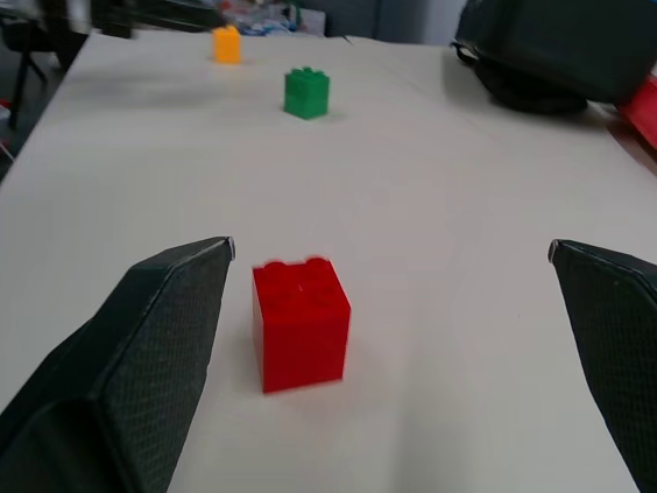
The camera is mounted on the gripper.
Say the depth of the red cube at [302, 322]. That's 0.144m.
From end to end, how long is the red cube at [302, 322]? Looks like 0.046m.
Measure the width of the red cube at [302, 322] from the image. It's about 0.028m across.
